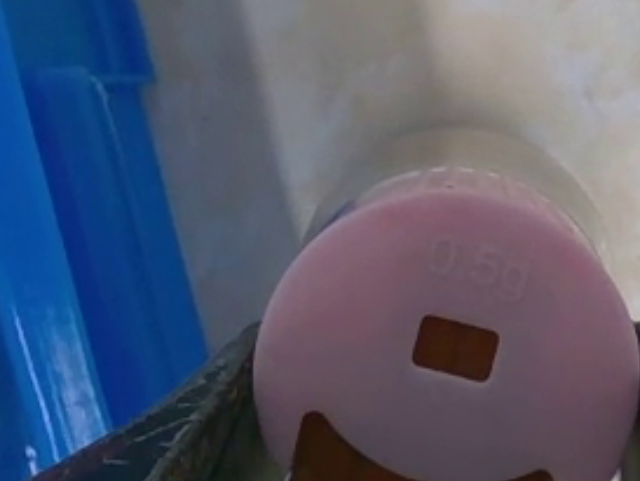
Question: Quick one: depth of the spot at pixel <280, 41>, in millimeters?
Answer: 228 millimeters

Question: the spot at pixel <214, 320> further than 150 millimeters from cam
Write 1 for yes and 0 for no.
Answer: 1

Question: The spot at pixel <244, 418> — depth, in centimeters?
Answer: 11.6 centimeters

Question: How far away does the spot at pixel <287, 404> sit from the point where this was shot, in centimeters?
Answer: 12.2 centimeters

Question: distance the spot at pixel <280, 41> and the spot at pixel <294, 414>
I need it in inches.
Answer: 4.9 inches

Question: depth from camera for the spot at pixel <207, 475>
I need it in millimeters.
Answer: 98 millimeters

